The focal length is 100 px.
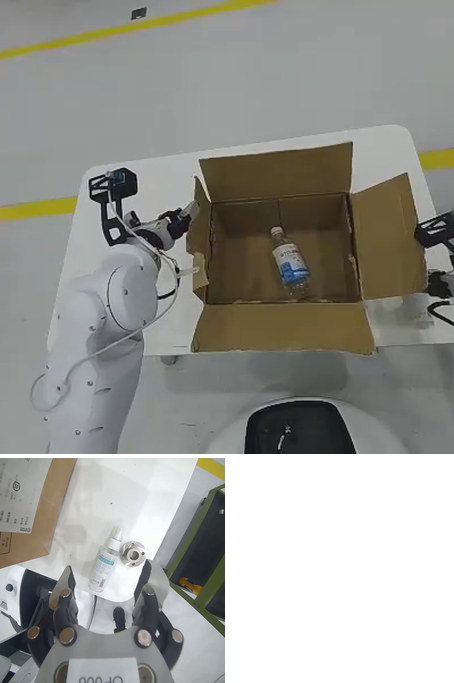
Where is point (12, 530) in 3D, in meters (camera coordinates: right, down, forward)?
(-0.138, -0.054, 0.125)

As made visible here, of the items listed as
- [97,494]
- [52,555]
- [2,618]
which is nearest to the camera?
[97,494]

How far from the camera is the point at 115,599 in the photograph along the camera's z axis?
0.27 m

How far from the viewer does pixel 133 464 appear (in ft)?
0.58

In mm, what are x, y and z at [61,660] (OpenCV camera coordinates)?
(-26, 45, 49)

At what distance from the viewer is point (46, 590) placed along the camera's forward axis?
684 mm

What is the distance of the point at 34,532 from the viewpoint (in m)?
0.16

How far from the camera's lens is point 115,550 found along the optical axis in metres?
0.21

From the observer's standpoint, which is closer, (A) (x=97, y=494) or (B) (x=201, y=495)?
(A) (x=97, y=494)

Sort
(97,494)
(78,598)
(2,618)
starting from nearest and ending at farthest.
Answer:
(97,494) < (78,598) < (2,618)

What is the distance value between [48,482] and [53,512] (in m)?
0.06

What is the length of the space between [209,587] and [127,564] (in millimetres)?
438

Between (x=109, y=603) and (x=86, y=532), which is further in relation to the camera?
(x=109, y=603)

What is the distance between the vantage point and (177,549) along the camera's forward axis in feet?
2.67

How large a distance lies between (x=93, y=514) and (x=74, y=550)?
3.53 inches

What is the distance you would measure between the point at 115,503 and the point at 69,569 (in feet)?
0.55

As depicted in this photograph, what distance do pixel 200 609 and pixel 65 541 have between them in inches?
22.77

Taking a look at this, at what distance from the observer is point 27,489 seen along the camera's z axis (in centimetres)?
11.7

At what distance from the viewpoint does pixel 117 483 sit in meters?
0.19

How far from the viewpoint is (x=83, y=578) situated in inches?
9.91

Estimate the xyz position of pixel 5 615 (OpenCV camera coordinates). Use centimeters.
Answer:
(-117.9, 49.5, 100.3)

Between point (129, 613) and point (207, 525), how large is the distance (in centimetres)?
94.1

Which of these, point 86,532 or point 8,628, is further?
point 8,628
